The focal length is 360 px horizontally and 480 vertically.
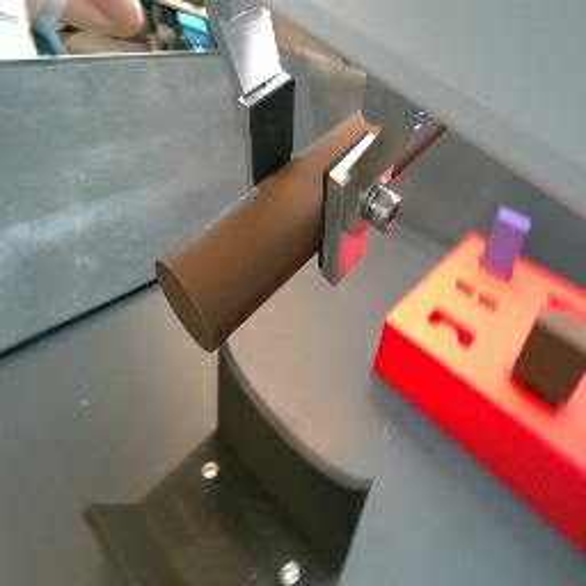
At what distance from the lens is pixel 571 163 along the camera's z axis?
5.8cm

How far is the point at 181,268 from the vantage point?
4.39 inches

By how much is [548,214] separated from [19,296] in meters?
0.609

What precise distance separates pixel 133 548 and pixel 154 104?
1.244ft

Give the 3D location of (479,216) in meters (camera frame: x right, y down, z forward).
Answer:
(0.279, -0.083, 0.513)

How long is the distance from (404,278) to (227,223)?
399 mm

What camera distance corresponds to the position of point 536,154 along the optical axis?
0.200ft

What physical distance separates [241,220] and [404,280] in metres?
0.391

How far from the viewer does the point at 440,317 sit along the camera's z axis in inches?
13.80

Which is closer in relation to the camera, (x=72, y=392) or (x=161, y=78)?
(x=72, y=392)

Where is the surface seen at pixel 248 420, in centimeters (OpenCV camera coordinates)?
(-2.6, 6.6, 24.7)

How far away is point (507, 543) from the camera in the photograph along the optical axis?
0.853ft

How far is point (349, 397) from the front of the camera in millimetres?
332

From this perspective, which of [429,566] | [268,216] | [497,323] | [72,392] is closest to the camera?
[268,216]

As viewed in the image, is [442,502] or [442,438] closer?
[442,502]

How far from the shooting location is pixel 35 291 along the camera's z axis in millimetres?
325

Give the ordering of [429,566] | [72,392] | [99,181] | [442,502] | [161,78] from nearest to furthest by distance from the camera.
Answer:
[429,566] < [442,502] < [72,392] < [99,181] < [161,78]

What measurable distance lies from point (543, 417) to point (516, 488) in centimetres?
4.9

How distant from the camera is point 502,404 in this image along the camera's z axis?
0.278m

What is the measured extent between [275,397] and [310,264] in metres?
0.183

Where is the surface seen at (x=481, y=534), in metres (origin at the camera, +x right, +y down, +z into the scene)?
(0.145, 0.134, 0.262)

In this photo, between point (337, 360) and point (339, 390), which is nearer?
point (339, 390)

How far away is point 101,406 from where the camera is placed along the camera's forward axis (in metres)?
0.290
